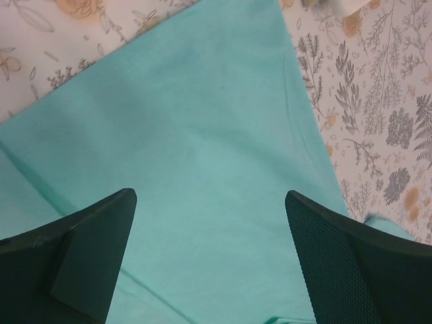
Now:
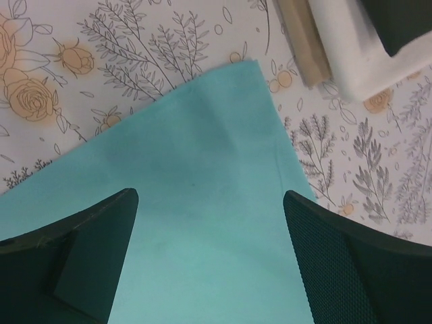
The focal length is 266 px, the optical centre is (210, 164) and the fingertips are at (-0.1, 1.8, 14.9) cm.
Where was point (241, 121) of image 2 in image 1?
[257, 34]
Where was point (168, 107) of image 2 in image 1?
[198, 15]
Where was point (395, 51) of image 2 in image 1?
out of view
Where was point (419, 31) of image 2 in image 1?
out of view
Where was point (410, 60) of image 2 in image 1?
out of view
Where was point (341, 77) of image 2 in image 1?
out of view
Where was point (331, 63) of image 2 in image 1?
out of view
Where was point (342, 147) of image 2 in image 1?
[328, 65]
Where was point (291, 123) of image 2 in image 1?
[292, 40]
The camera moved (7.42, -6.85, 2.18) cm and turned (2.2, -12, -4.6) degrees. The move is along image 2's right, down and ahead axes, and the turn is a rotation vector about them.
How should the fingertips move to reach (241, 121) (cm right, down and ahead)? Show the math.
Same point in image 1: (257, 34)
Lens distortion: small
Without the rotation = (257, 34) rotated by (-2.2, 12, 4.6) degrees = (327, 45)
Shift in x = 327 - 241 = 86 px
Pixels from centre = 327 - 210 = 117 px
Depth = (focal length * move right - pixels from centre * move ahead) / shift = (266 * 7.42 - 117 * 2.18) / 86 = (1973.72 - 255.06) / 86 = 1718.66 / 86 = 20.0 cm
Right of the camera = (x - centre x) * depth / focal length = (241 - 210) * 20.0 / 266 = 2.3 cm
Down from the camera = (y - centre y) * depth / focal length = (121 - 164) * 20.0 / 266 = -3.2 cm
Offset = (right, down, depth) - fingertips = (2.3, -3.2, 20.0) - (-0.1, 1.8, 14.9) = (2.4, -5.0, 5.1) cm
Would closing now pinch that exact spot? no
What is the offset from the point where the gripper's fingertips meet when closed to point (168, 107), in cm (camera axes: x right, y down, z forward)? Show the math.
Same point in image 1: (198, 15)
Lens distortion: small
Without the rotation = (198, 15) rotated by (-2.2, 12, 4.6) degrees = (265, 28)
Shift in x = 265 - 168 = 97 px
Pixels from centre = 265 - 210 = 55 px
Depth = (focal length * move right - pixels from centre * move ahead) / shift = (266 * 7.42 - 55 * 2.18) / 97 = (1973.72 - 119.9) / 97 = 1853.82 / 97 = 19.1 cm
Right of the camera = (x - centre x) * depth / focal length = (168 - 210) * 19.1 / 266 = -3.0 cm
Down from the camera = (y - centre y) * depth / focal length = (107 - 164) * 19.1 / 266 = -4.1 cm
Offset = (right, down, depth) - fingertips = (-3.0, -4.1, 19.1) - (-0.1, 1.8, 14.9) = (-2.9, -5.9, 4.2) cm
Would closing now pinch that exact spot? no
